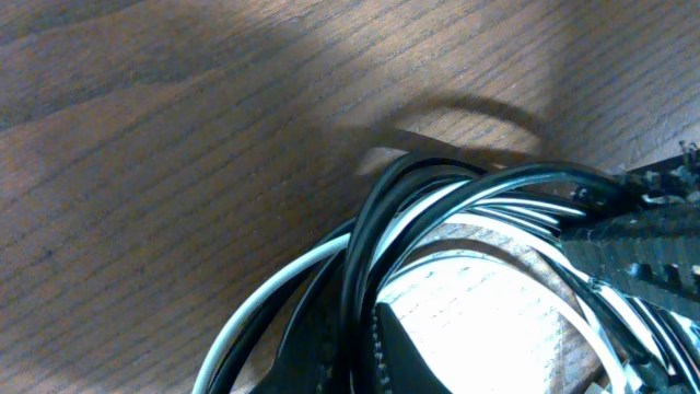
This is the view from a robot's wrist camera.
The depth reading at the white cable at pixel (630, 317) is 0.101 metres.
